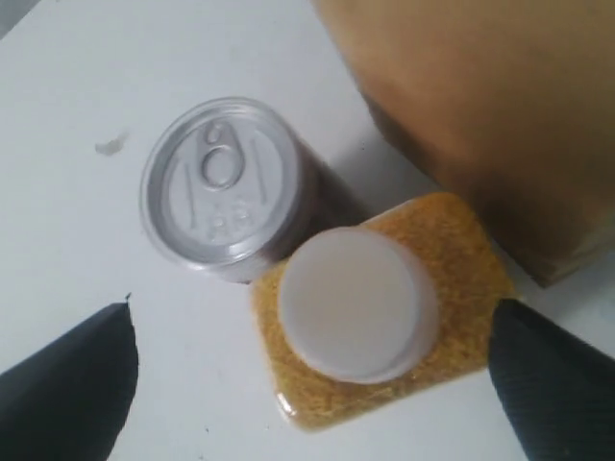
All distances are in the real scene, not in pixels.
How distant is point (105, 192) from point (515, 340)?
0.345 metres

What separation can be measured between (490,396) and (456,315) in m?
0.136

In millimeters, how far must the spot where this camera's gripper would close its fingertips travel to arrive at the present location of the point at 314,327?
2

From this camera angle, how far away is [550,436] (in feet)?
0.305

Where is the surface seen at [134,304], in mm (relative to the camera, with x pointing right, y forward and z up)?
(-121, 336, -67)

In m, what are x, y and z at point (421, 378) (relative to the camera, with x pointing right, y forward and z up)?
(0.032, 0.131, -0.047)

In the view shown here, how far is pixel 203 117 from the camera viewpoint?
7.94 inches

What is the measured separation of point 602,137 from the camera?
85 millimetres

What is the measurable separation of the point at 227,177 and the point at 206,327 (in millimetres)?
153

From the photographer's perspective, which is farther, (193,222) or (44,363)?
(193,222)

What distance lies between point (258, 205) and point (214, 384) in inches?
6.45

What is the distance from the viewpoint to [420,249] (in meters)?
0.141

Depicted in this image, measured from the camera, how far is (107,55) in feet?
1.394

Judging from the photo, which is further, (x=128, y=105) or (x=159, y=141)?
(x=128, y=105)

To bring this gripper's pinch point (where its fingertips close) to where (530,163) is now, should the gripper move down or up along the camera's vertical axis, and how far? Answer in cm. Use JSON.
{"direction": "up", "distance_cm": 4.3}

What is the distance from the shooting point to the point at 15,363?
0.357 meters

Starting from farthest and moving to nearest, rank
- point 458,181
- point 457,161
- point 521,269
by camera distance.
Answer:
point 521,269 → point 458,181 → point 457,161

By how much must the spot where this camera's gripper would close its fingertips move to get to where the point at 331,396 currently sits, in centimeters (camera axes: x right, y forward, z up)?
(0.6, 1.9, -2.3)

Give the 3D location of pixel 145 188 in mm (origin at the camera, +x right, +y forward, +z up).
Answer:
(-68, 200, 9)

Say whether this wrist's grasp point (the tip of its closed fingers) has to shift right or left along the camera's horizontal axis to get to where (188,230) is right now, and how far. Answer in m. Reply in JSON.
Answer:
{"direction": "left", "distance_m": 0.049}

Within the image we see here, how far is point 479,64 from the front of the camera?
98 millimetres

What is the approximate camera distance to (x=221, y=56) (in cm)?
37.4

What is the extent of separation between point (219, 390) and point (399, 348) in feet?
0.696

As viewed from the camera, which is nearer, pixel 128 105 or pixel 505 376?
pixel 505 376

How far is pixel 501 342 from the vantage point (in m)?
0.112

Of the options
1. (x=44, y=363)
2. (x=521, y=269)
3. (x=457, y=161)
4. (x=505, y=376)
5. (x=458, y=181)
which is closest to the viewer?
(x=44, y=363)
